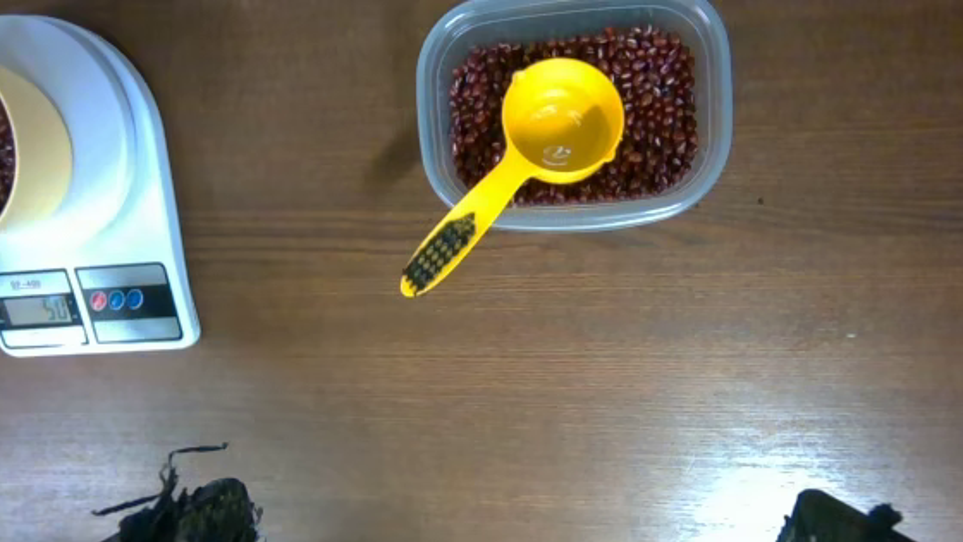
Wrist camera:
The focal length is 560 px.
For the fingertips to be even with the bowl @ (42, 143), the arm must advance 259 mm.
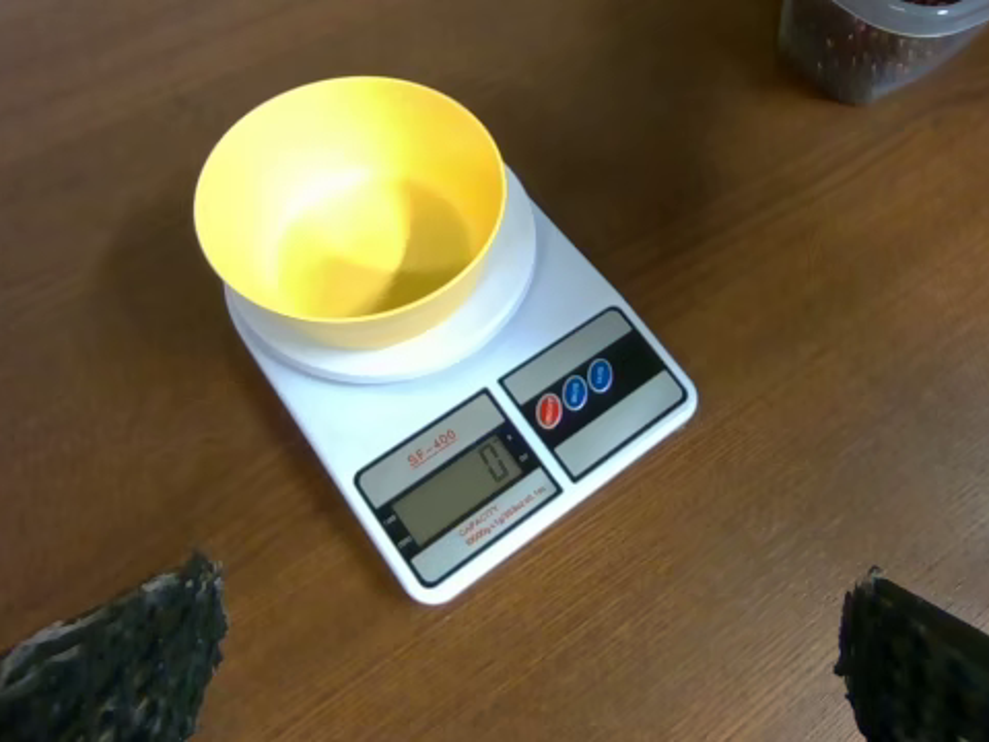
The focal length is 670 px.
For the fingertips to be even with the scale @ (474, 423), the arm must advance 178 mm.
